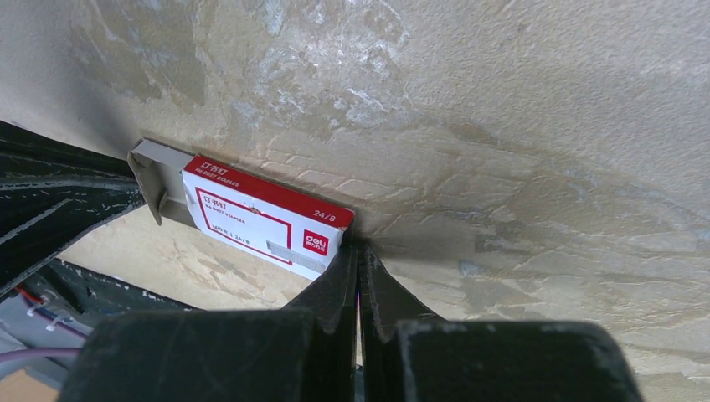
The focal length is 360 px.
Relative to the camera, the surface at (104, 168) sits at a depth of 141 mm.
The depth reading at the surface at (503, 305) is 144 mm.
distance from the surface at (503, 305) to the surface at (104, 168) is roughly 166 mm
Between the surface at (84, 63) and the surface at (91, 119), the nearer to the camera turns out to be the surface at (84, 63).
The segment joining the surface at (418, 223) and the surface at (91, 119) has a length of 146 mm.
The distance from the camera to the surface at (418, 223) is 130 mm.
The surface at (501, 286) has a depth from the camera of 137 mm.
